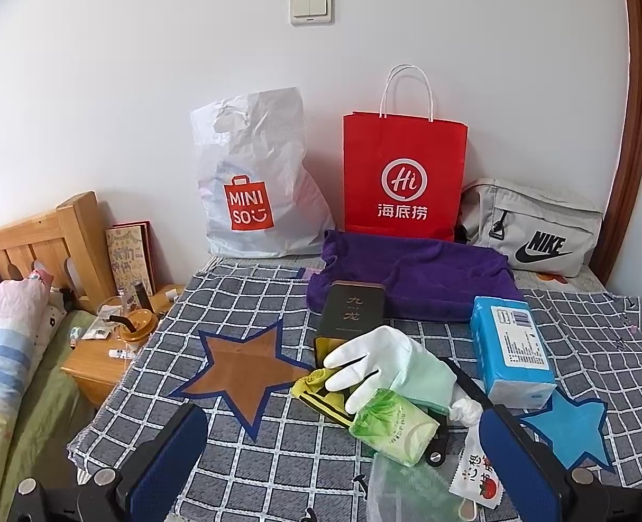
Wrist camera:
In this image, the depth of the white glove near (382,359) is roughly 0.346 m.
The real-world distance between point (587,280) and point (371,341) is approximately 0.620 m.
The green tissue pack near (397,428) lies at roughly 0.272 m from the camera.
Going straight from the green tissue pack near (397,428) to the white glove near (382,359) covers 0.088 m.
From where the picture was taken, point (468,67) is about 0.560 m away.
